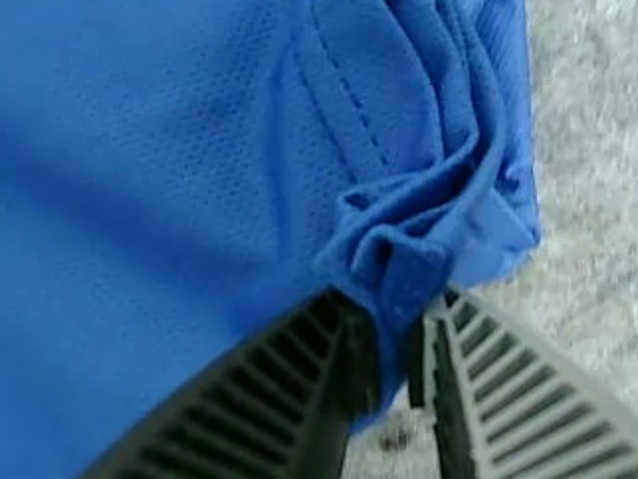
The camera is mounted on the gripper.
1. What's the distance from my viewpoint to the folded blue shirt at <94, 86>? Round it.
The folded blue shirt at <94, 86> sits about 15 centimeters away.
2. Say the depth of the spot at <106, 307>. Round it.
Estimated at 16 centimeters.
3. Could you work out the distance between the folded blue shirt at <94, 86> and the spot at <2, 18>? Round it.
My estimate is 2 centimeters.
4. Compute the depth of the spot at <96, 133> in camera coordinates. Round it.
It's about 15 centimeters away.
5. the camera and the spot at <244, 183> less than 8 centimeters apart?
No.
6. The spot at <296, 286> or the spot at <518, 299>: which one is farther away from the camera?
The spot at <518, 299> is farther.
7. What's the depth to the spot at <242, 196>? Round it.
I'd say 15 centimeters.
